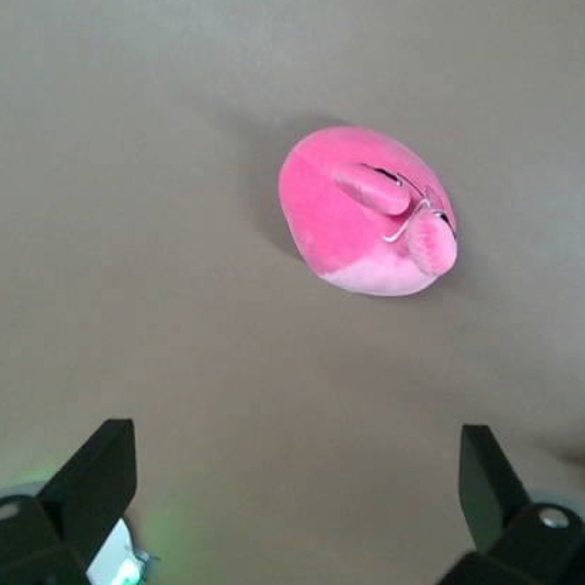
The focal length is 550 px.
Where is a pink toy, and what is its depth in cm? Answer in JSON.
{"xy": [367, 211], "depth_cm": 44.1}
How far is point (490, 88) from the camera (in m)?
0.576
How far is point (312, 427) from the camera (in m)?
0.656
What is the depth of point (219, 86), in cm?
58.1
